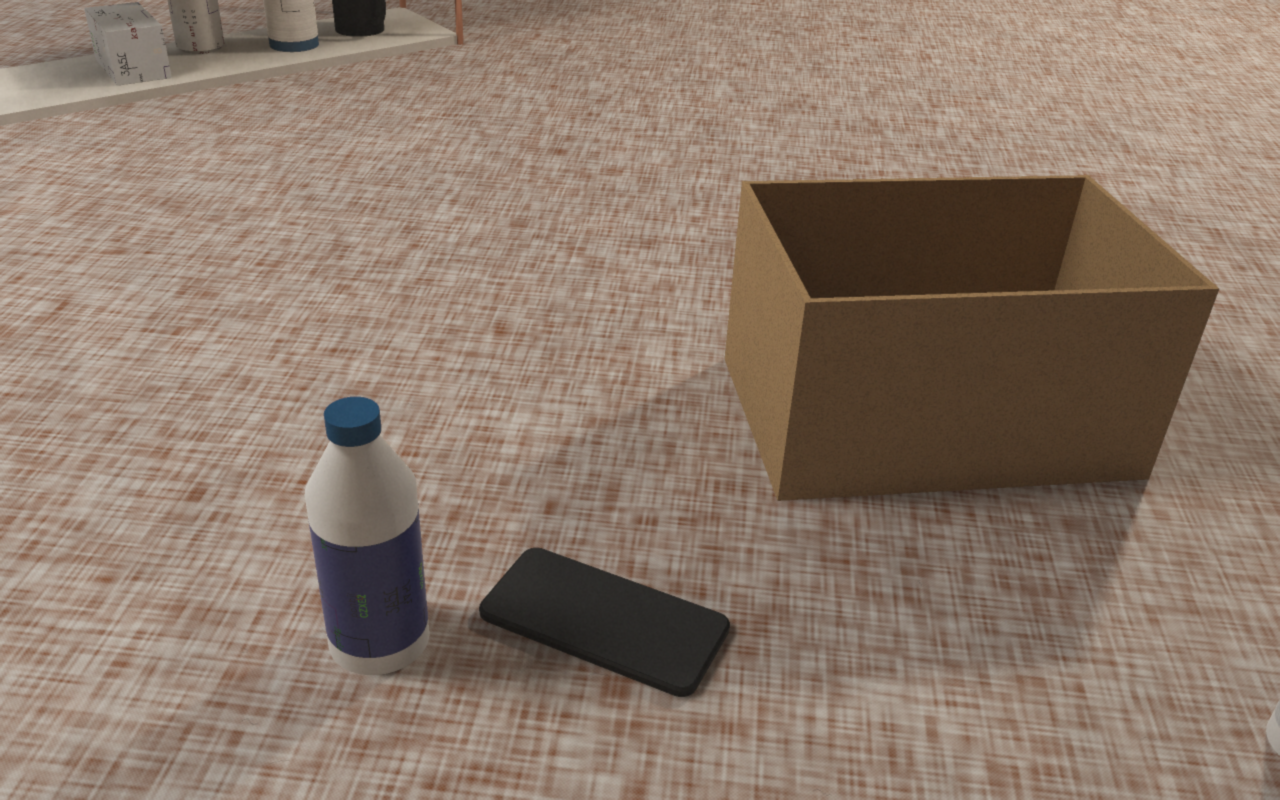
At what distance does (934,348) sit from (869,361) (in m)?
0.047

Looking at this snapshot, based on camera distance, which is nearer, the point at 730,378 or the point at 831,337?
the point at 831,337

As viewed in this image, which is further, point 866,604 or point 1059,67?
point 1059,67

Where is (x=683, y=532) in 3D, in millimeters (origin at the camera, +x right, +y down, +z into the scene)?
(31, 95, 819)

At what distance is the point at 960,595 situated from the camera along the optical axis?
0.777m

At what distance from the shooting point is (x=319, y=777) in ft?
2.081

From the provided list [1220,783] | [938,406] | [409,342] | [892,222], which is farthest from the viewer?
[409,342]

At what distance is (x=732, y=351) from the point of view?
3.225 feet

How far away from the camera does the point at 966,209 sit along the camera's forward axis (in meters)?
0.960

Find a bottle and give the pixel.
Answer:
(367, 544)

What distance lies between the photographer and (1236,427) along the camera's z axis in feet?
3.151

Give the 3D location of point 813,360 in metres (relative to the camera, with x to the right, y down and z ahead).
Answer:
(0.120, -0.027, 0.786)

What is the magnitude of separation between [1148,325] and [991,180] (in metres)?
0.202

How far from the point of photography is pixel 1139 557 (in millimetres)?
817

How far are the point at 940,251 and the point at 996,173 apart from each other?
483 millimetres

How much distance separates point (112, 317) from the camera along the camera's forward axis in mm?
1033

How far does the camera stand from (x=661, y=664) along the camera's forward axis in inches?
27.68

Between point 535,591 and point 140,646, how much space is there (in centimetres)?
24.7
